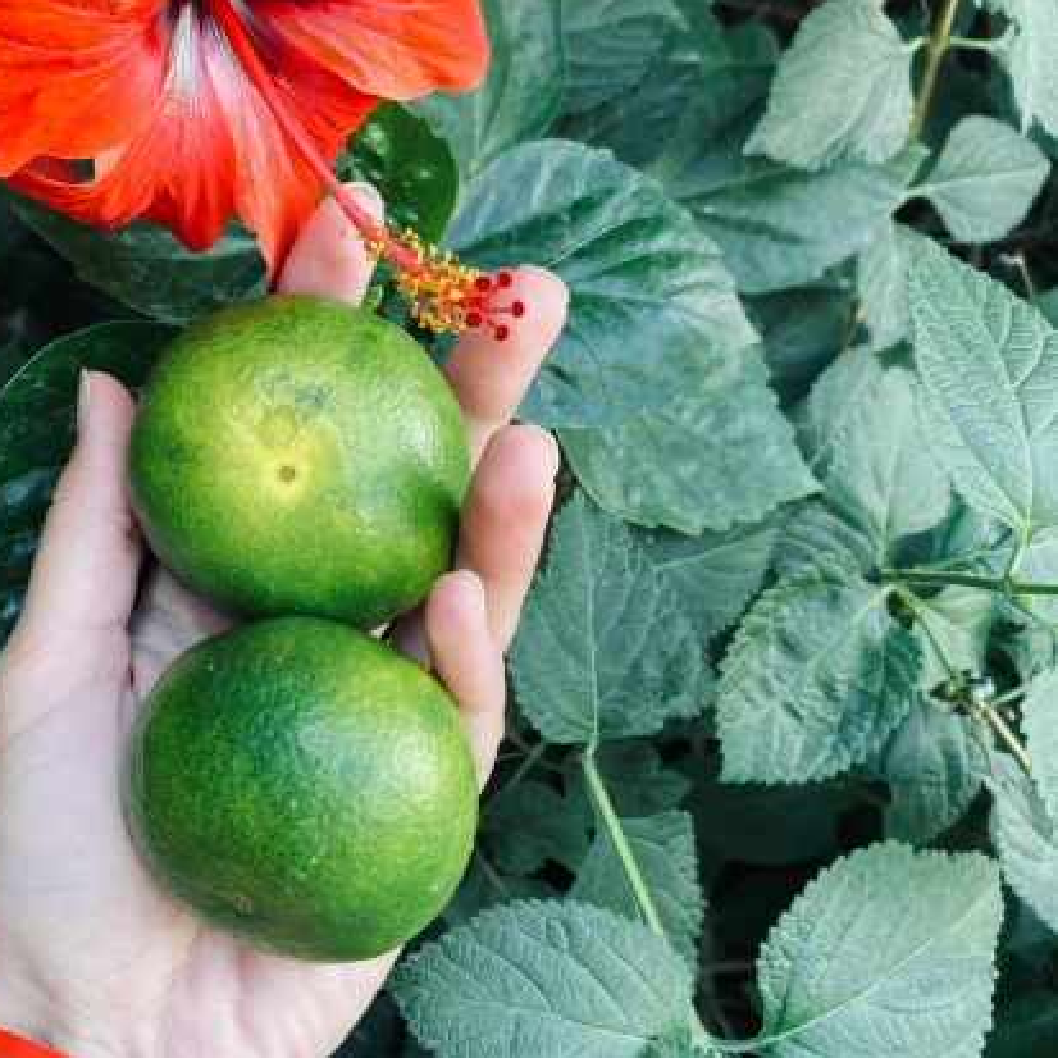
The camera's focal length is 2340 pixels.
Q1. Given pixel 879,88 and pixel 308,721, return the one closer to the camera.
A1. That's pixel 308,721.

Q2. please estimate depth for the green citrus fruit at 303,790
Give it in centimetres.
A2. Roughly 39.6 centimeters.

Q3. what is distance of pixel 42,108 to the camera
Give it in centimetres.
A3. I'd say 37.5 centimeters.

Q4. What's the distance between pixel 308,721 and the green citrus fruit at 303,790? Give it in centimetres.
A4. About 1.2 centimeters apart.

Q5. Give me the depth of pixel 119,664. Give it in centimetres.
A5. It's about 46.2 centimeters away.

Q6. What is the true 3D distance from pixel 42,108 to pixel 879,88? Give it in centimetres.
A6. Roughly 22.9 centimeters in a straight line.

